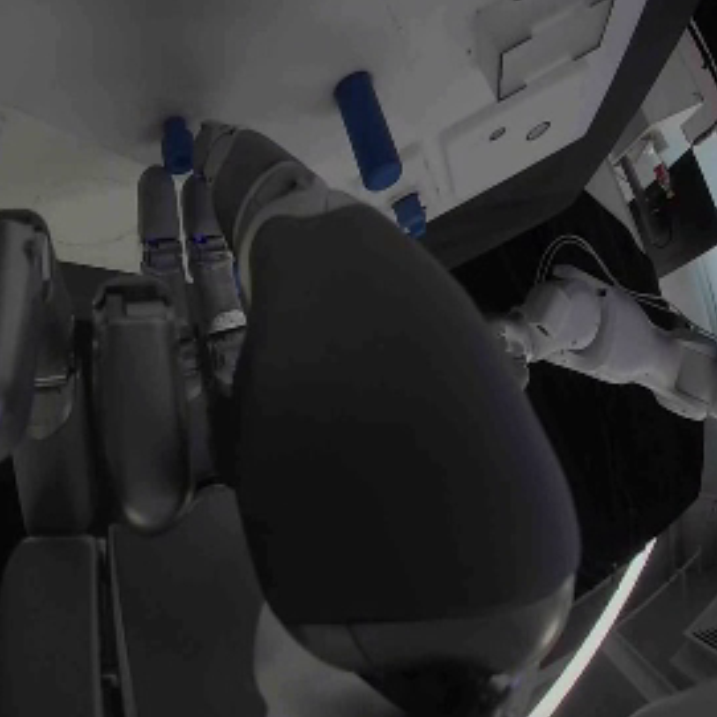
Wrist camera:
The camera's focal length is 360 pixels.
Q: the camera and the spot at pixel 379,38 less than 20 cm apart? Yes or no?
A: yes
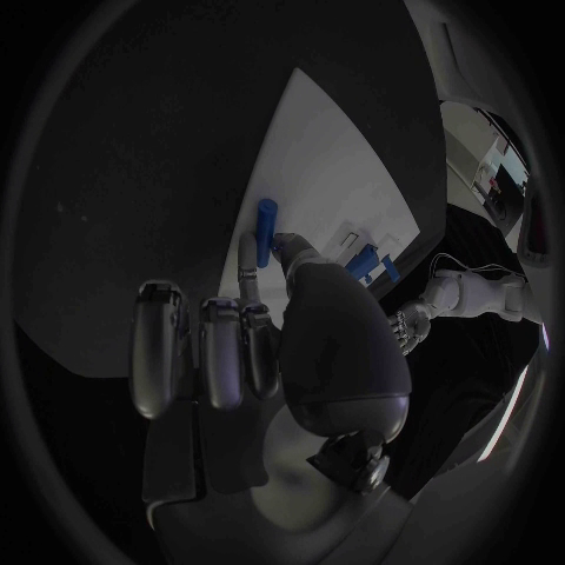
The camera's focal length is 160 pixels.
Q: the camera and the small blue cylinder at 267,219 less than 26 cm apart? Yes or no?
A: yes
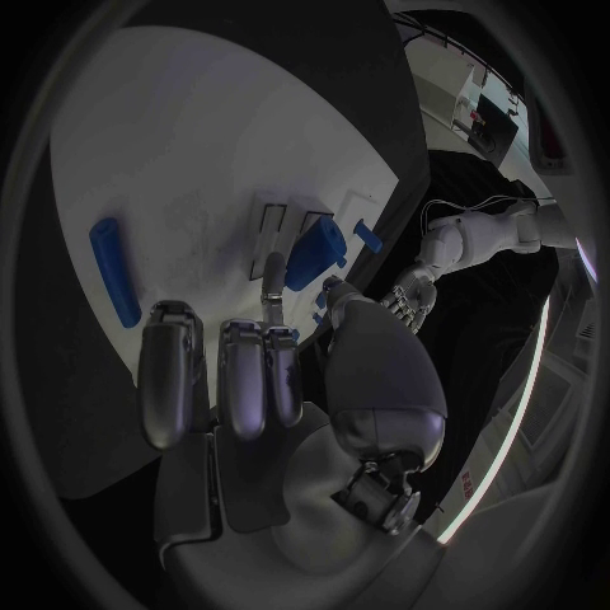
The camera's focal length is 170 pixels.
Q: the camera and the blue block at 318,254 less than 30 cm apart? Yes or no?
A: yes
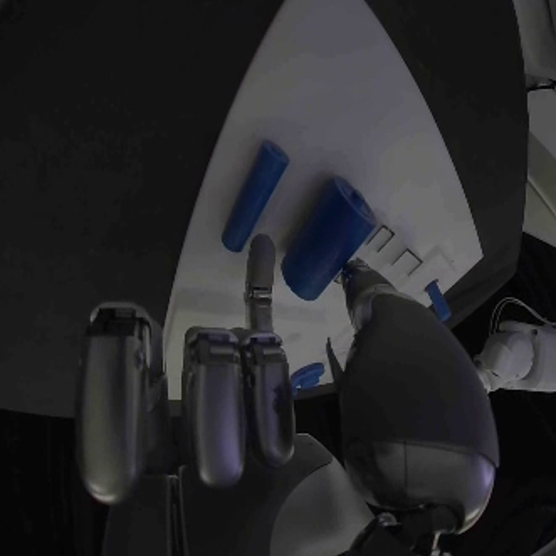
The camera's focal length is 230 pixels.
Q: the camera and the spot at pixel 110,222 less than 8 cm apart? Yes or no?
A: no
